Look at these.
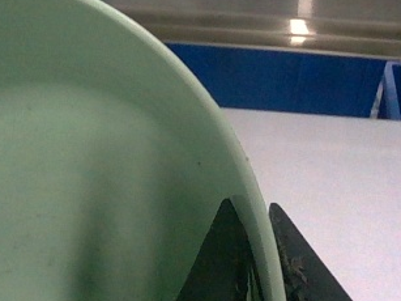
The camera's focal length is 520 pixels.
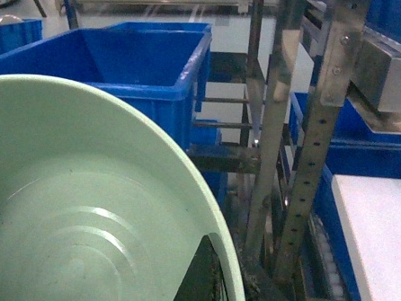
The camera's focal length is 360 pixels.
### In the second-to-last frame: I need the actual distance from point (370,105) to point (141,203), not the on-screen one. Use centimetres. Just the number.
79.4

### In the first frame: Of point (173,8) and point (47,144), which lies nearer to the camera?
point (47,144)

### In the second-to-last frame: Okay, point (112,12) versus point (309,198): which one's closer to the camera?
point (112,12)

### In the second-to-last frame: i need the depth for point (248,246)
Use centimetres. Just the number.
8.3

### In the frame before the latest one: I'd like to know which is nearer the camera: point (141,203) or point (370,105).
point (141,203)

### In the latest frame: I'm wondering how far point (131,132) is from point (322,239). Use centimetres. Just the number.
100.9

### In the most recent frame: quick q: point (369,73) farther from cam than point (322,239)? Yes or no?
no

